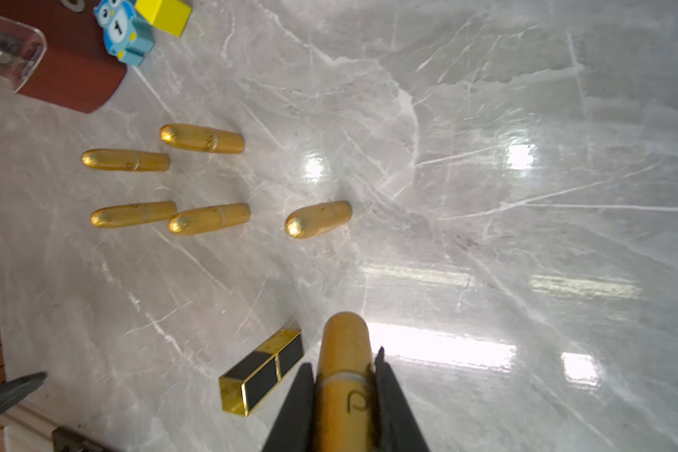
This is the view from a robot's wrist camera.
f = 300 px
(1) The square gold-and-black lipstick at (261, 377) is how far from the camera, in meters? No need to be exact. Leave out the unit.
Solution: 0.22
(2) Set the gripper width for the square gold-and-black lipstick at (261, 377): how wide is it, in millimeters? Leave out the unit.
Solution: 31
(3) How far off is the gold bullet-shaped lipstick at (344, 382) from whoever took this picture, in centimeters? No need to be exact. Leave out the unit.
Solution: 8
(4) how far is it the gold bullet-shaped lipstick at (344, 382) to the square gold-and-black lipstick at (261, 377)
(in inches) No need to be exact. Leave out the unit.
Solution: 7
